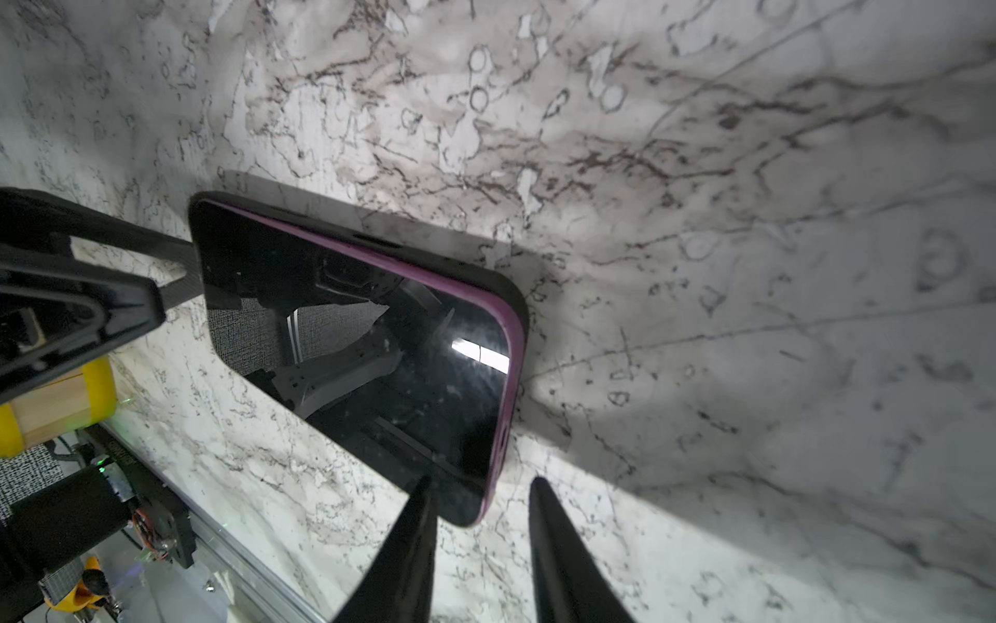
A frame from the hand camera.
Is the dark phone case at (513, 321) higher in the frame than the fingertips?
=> Yes
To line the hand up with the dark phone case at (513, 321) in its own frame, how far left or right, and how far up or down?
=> 0.3 in to the right, 1.7 in up
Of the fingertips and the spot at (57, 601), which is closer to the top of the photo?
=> The fingertips
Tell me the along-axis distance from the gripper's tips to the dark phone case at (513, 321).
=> Around 0.6 in
